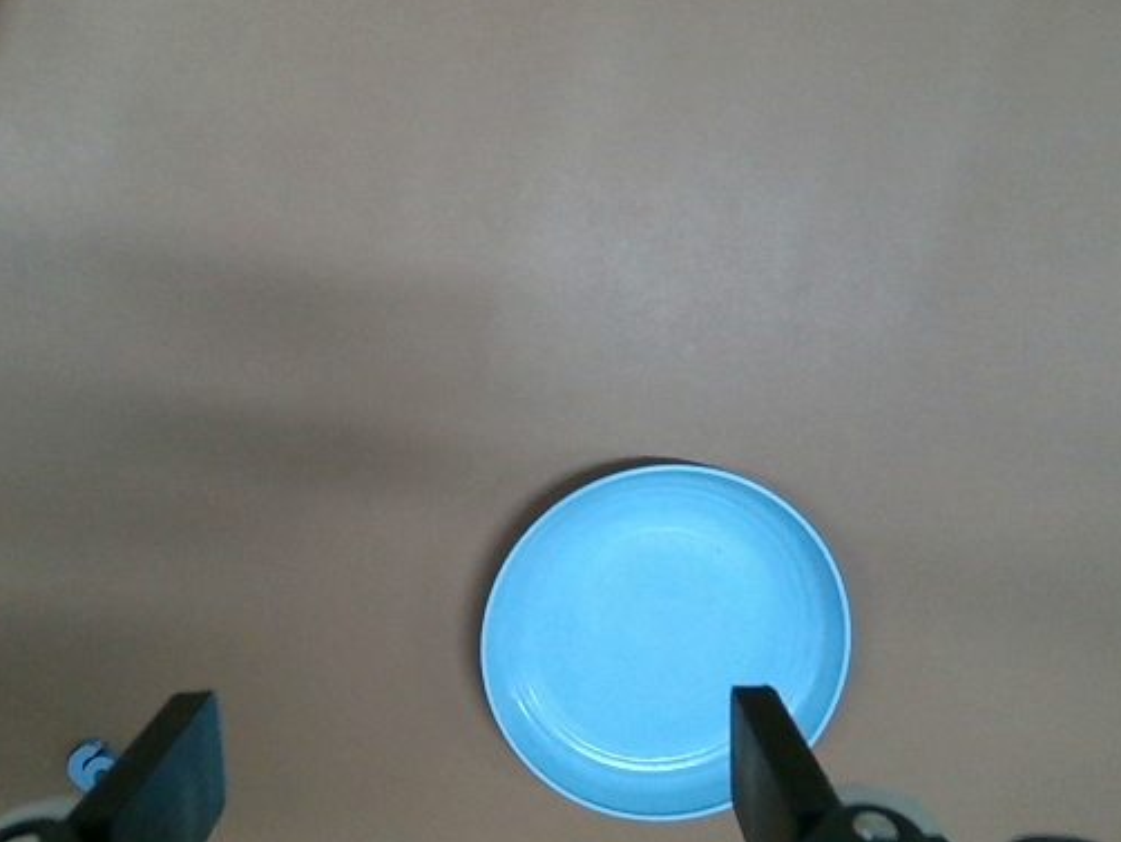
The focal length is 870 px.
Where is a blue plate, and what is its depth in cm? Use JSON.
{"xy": [671, 584], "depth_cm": 47.3}
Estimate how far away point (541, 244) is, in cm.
45.1
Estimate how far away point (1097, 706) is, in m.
0.496
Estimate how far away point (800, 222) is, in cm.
45.5
